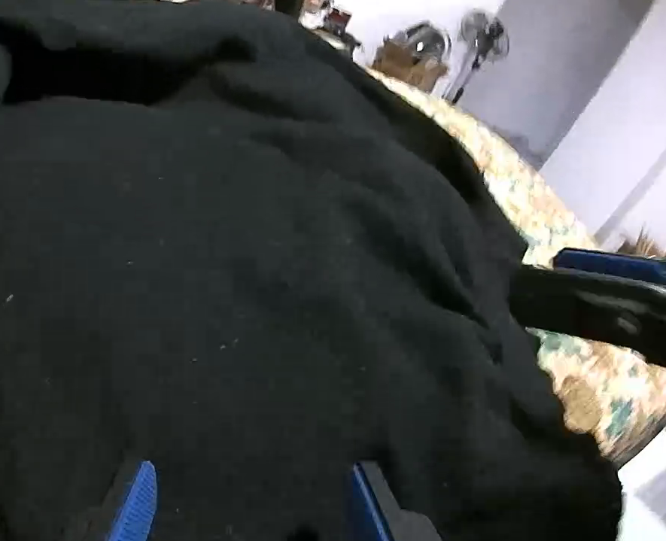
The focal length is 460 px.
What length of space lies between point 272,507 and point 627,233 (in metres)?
3.481

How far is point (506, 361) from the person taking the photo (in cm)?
19.4

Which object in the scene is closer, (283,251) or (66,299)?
(66,299)

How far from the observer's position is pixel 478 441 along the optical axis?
15.1cm

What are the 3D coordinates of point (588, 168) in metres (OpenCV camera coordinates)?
(1.949, -0.840, 3.081)

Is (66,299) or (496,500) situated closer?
(66,299)

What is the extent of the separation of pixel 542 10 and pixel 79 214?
3.672 meters

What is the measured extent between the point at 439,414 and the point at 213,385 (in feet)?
0.266

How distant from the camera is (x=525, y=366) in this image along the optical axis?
20.0 cm

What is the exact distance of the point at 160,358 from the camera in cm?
11.3

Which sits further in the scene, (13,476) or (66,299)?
(66,299)

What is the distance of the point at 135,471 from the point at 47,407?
2.6 centimetres

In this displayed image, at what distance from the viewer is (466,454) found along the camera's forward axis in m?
0.146

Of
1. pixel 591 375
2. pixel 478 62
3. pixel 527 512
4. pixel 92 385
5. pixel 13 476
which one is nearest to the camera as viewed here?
pixel 13 476

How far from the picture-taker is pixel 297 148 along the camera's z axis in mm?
229

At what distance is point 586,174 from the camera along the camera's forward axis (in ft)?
10.161

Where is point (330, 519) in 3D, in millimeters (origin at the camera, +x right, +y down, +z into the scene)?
(1, 67, 113)

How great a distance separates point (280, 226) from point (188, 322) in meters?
0.059

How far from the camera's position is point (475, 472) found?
142mm

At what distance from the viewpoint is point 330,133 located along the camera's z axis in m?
0.248

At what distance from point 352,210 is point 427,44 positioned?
278.3cm

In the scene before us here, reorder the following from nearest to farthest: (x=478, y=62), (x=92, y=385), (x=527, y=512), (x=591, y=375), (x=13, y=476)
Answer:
(x=13, y=476), (x=92, y=385), (x=527, y=512), (x=591, y=375), (x=478, y=62)

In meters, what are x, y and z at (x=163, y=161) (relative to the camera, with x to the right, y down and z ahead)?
(-0.060, -0.042, 0.160)
